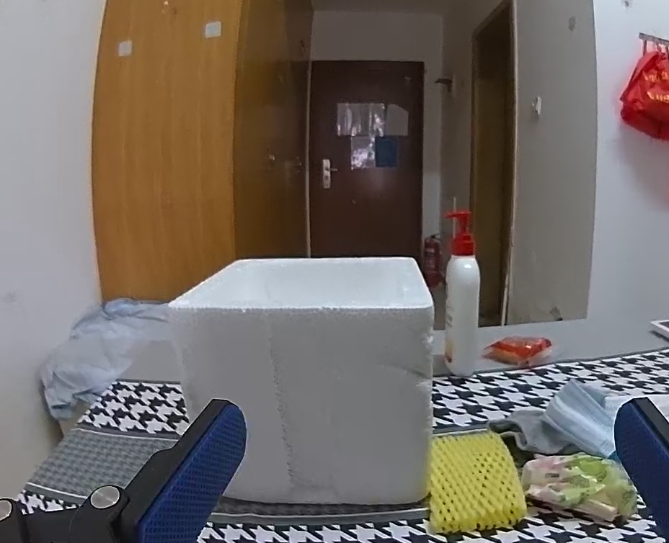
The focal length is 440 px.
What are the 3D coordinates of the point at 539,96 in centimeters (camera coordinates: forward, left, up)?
(176.3, -90.8, 81.9)

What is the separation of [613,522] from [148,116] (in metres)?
1.67

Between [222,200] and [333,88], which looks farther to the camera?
[333,88]

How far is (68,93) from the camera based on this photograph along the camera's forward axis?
126.4cm

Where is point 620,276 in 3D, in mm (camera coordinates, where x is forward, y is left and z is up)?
(1394, -1046, -18)

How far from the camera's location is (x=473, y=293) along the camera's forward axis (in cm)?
49.6

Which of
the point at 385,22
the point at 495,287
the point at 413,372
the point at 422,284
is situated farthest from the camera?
the point at 385,22

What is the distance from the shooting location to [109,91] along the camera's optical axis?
4.687 ft

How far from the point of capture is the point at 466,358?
20.05 inches

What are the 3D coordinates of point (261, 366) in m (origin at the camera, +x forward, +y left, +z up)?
(0.285, 0.049, -0.062)

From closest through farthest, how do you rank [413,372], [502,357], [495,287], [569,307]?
[413,372] < [502,357] < [569,307] < [495,287]

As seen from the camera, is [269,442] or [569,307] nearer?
[269,442]

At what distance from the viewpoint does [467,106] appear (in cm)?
291.8

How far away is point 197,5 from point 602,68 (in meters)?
1.48

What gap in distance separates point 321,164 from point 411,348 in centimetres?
380.1

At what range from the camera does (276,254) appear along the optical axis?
7.860 feet

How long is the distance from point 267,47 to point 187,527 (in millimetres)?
2132

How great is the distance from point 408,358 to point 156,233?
1.46 metres

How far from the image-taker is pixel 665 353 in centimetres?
50.1

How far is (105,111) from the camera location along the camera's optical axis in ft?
4.74

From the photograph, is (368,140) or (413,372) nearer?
(413,372)

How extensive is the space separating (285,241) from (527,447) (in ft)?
8.27

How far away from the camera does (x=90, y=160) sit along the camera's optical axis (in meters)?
1.47
